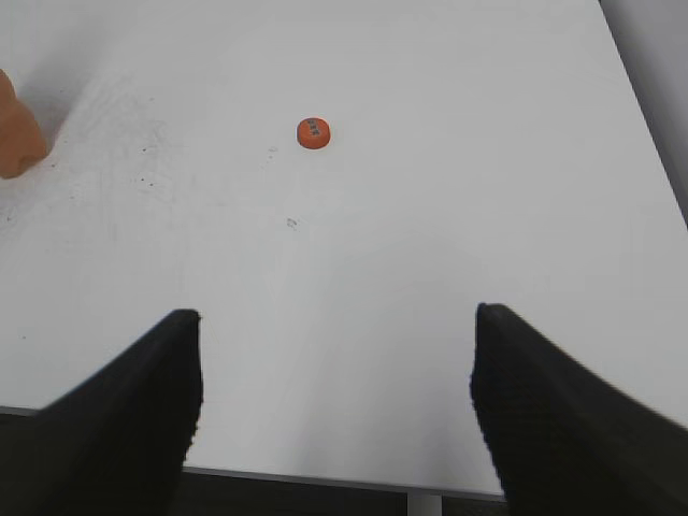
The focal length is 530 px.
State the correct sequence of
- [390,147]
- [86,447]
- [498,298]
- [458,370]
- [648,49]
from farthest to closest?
[648,49]
[390,147]
[498,298]
[458,370]
[86,447]

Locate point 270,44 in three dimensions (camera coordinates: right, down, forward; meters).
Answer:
(-0.080, -0.203, 0.554)

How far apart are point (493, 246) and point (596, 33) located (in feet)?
1.090

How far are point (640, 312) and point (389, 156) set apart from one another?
22.8 centimetres

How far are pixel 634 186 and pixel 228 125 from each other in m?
0.358

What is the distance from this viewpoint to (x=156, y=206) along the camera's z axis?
421 mm

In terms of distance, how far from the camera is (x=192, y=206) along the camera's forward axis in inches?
16.61

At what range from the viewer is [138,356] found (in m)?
0.094

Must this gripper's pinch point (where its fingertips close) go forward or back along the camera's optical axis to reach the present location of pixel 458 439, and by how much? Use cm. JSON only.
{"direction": "forward", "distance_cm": 20.2}

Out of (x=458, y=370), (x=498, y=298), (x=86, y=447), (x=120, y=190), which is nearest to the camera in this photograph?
(x=86, y=447)

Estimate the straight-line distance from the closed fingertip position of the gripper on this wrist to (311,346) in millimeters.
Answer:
239

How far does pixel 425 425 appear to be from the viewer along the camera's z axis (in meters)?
0.327

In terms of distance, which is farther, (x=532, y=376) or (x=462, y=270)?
(x=462, y=270)

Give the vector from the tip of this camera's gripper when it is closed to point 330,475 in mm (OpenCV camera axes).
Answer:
(-8, 113, 188)

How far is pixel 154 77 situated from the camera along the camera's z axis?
0.516 m

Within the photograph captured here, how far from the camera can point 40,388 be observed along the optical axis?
13.07 inches

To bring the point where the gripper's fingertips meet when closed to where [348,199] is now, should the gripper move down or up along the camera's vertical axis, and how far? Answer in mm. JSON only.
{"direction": "up", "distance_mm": 58}

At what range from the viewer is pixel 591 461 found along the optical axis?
0.231 feet

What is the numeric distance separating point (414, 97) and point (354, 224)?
6.65 inches

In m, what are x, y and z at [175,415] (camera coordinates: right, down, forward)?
(-0.033, 0.034, 0.102)

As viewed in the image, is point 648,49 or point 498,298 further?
point 648,49

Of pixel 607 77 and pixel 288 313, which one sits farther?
pixel 607 77

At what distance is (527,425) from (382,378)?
0.844 feet

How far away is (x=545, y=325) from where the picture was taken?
1.214 ft

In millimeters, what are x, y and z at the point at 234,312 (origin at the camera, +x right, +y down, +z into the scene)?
(-78, 51, 368)

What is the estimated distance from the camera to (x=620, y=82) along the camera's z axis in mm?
536

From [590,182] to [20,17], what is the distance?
1.964ft
